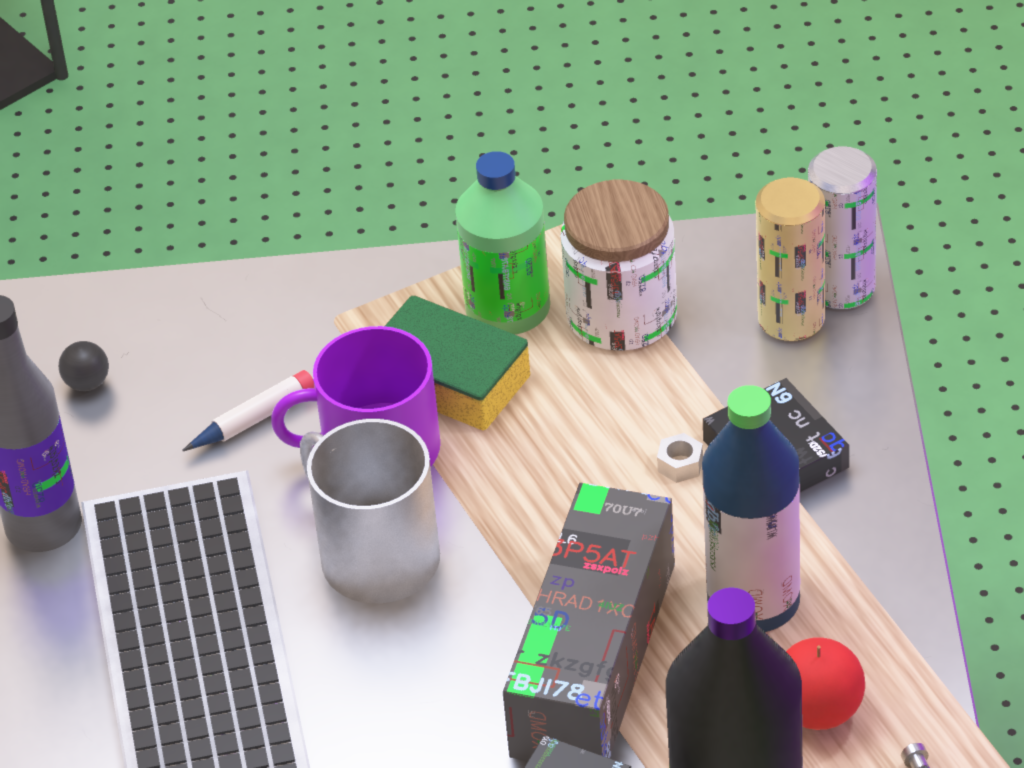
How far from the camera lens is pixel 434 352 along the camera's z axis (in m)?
2.853

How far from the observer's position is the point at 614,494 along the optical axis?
2.690m

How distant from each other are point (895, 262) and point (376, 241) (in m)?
0.552

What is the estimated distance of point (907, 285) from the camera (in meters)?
3.815

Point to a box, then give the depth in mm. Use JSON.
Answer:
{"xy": [591, 622], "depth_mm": 2606}

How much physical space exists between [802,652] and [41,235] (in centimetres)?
157.0

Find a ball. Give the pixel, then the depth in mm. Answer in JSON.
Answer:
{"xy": [83, 366], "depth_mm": 2876}

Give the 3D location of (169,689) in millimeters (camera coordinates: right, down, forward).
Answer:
(-249, 222, 2664)

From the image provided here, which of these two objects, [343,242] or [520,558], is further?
[343,242]

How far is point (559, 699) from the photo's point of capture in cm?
255.9

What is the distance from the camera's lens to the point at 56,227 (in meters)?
3.958

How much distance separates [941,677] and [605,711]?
0.257 m

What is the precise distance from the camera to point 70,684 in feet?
8.843

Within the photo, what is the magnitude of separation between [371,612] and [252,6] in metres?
1.599

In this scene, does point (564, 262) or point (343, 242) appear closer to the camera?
point (564, 262)

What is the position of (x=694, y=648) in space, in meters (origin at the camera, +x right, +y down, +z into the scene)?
(0.116, 0.168, 2.332)

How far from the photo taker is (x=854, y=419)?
2.831 m

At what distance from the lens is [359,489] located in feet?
9.075

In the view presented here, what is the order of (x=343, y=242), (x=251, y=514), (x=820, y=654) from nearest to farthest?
(x=820, y=654), (x=251, y=514), (x=343, y=242)
